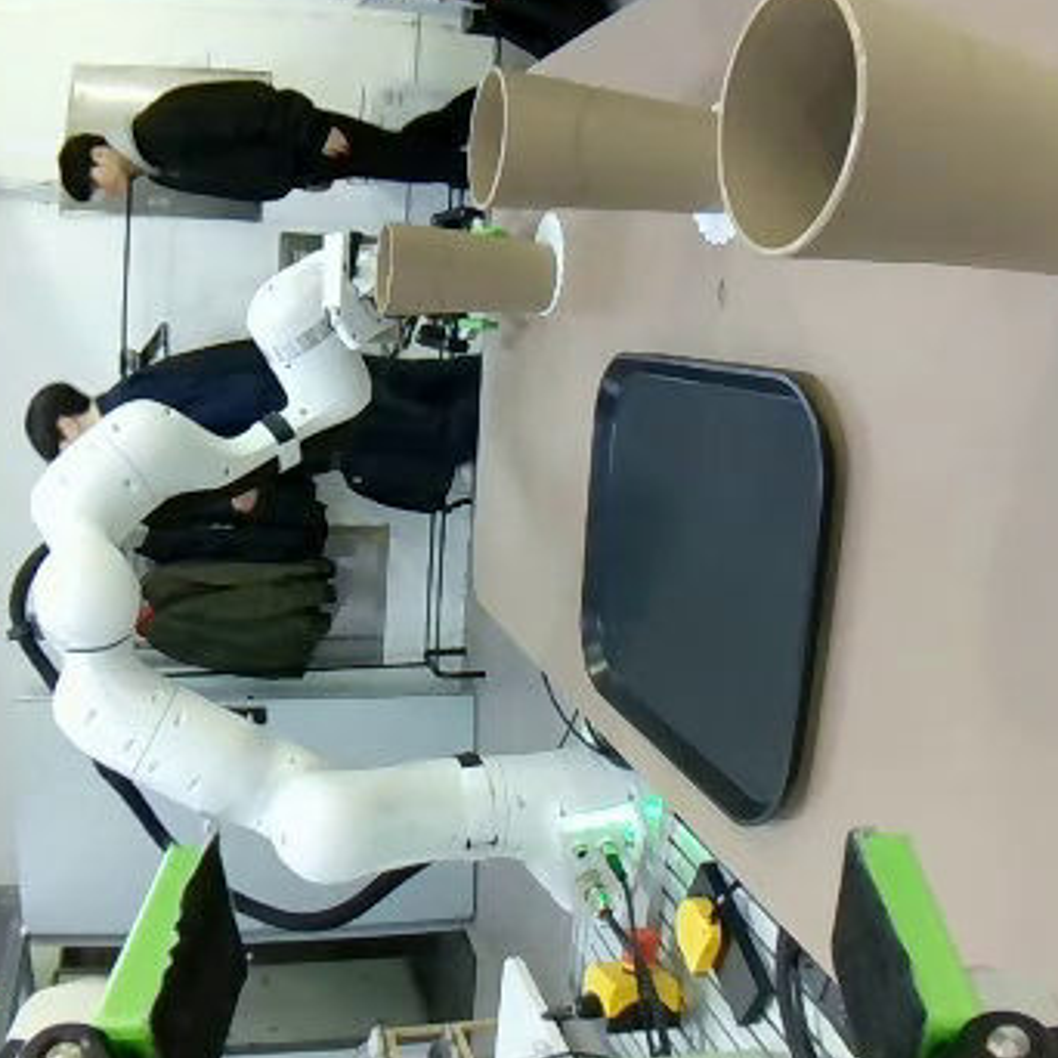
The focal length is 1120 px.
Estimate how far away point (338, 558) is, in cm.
472.2
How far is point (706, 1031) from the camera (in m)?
1.012
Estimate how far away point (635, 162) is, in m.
0.626
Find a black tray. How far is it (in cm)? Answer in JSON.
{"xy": [709, 459], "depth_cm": 71.0}
